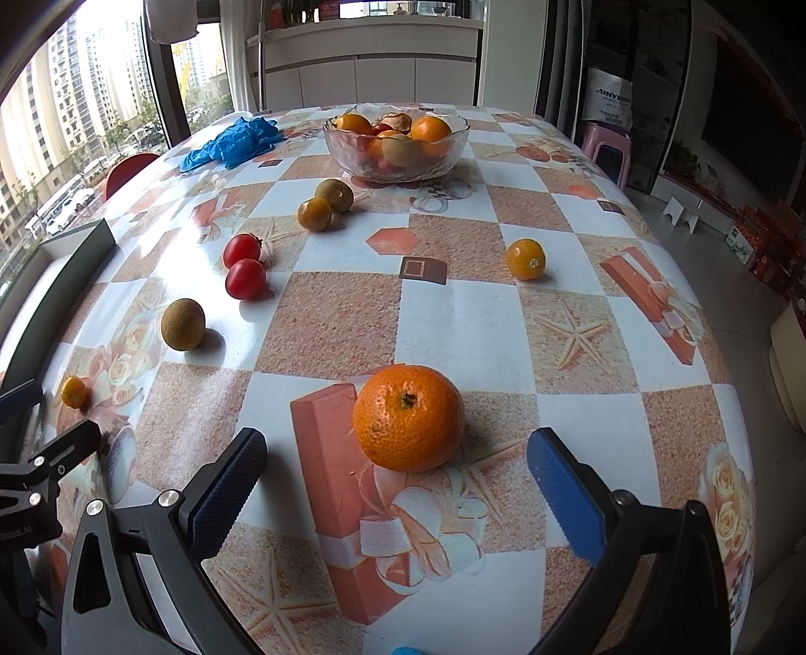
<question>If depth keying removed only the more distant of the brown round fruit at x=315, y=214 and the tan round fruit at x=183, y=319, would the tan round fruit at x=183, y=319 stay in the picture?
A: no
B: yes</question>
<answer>B: yes</answer>
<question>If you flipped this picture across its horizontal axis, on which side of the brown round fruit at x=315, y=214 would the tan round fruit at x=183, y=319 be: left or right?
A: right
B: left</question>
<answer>B: left</answer>
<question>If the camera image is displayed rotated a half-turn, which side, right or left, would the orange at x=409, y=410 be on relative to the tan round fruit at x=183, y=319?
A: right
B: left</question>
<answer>B: left</answer>
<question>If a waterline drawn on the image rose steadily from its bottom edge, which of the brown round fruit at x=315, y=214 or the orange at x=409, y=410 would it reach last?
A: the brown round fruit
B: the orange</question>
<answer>A: the brown round fruit</answer>
